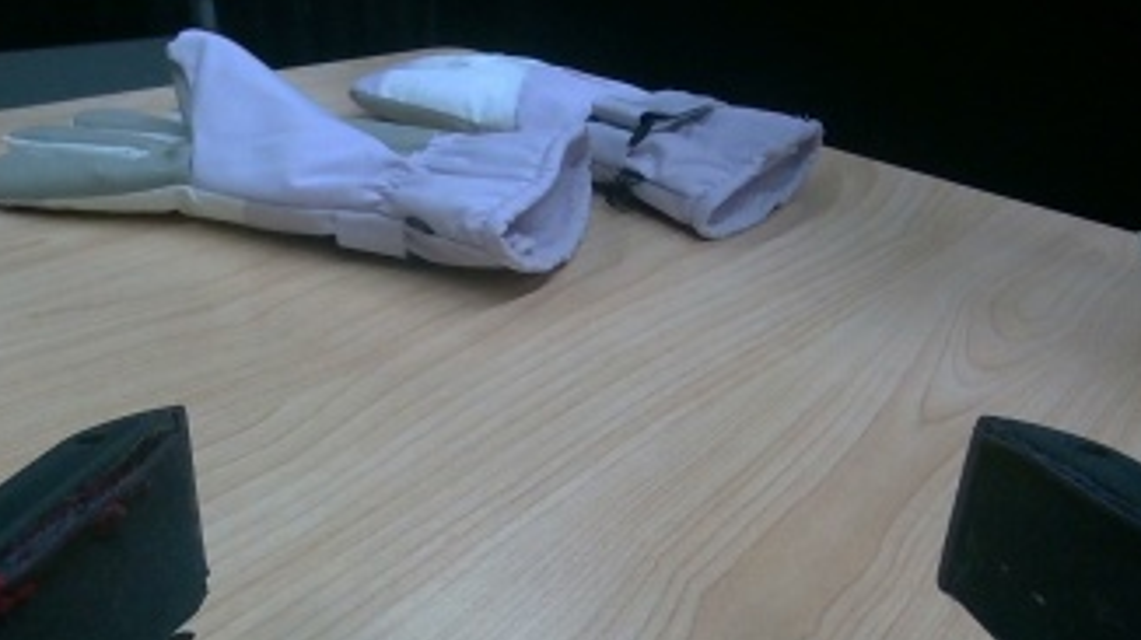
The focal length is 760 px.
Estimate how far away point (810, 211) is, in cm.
36.2
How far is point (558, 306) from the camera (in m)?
0.274
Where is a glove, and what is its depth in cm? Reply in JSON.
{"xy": [708, 159], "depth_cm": 32.3}
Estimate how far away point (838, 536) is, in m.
0.187
